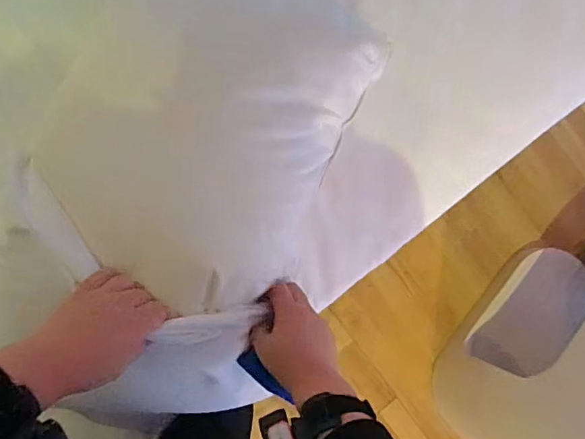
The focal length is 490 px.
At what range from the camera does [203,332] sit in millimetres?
525

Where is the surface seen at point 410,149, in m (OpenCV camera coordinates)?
(0.195, -0.117, 0.818)

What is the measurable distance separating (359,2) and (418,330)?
2.843ft

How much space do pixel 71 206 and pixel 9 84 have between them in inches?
15.11

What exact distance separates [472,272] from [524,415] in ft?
1.221

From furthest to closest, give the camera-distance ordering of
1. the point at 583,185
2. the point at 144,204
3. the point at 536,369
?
the point at 583,185, the point at 536,369, the point at 144,204

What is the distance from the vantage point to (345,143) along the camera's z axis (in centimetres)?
79.7

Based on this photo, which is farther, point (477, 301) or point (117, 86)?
point (477, 301)

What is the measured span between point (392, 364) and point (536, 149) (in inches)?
27.29

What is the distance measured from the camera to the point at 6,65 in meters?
0.782

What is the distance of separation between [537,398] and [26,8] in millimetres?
1376

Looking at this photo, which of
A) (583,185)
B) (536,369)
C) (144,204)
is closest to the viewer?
(144,204)

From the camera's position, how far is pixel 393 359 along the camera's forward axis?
1321mm

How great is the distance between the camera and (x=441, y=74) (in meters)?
0.822

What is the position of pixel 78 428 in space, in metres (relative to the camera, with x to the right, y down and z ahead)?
(-0.299, 0.291, 0.675)

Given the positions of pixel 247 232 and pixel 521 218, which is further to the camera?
pixel 521 218

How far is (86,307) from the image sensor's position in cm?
47.0

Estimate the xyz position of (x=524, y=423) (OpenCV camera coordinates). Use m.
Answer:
(0.584, 0.513, 1.287)

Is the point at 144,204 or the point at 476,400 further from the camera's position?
the point at 476,400

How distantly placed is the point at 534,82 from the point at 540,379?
28.86 inches

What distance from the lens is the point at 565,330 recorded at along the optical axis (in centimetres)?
128.0

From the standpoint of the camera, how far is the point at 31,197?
53.6cm

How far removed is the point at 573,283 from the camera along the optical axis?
1.334 meters
